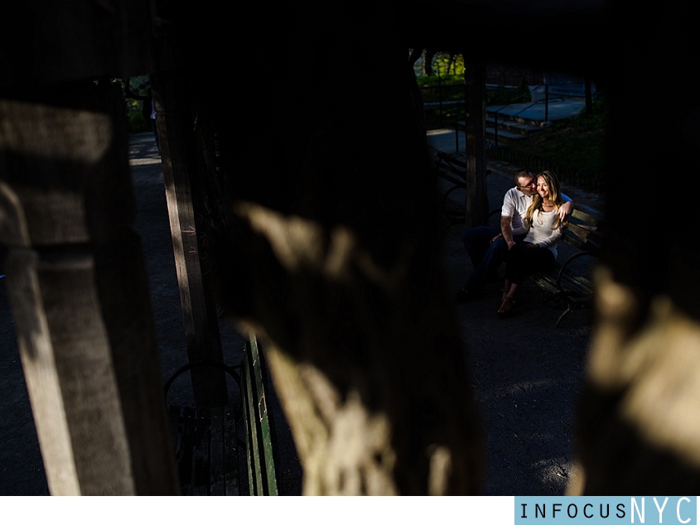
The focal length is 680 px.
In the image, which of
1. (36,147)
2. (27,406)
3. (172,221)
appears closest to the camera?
(36,147)

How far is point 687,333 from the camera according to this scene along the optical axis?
1.09 m

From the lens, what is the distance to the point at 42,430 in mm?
1362

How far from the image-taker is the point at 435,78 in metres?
24.9

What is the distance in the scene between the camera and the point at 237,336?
20.7ft

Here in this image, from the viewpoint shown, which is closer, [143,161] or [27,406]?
[27,406]

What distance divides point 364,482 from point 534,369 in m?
3.91

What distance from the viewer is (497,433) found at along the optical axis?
4463 mm

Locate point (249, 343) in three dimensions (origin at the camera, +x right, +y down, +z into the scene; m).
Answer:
(-0.57, 0.46, 3.84)

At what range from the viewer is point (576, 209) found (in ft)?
20.2

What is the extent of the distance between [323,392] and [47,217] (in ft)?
2.20

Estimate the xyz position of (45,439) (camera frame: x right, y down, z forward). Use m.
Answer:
(-0.61, 0.35, 1.37)

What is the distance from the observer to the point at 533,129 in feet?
52.2

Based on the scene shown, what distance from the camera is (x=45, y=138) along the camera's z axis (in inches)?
44.8

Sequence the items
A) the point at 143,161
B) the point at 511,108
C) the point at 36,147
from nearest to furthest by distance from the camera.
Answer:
the point at 36,147, the point at 143,161, the point at 511,108

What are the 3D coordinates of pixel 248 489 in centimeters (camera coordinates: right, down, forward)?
(-53, 119, 355)

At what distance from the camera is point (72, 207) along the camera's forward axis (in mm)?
1170

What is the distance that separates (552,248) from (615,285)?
5058mm

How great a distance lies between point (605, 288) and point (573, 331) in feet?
15.9

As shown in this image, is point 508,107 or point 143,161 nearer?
point 143,161

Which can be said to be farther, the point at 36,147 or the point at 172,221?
the point at 172,221

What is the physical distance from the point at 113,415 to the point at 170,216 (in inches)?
122

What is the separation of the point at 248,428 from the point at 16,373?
3.16m
